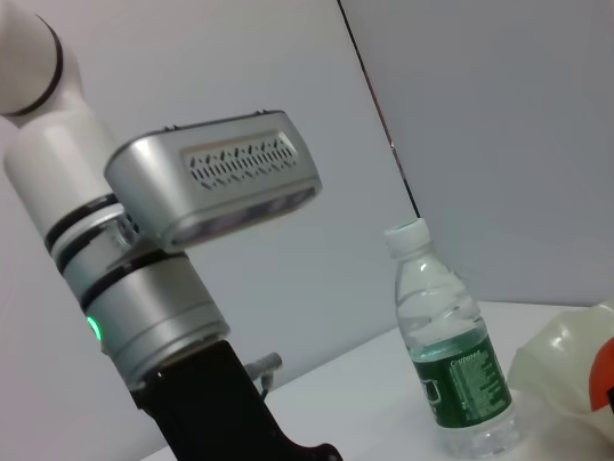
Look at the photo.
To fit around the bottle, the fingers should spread 6 centimeters.
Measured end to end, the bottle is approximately 18 centimeters.
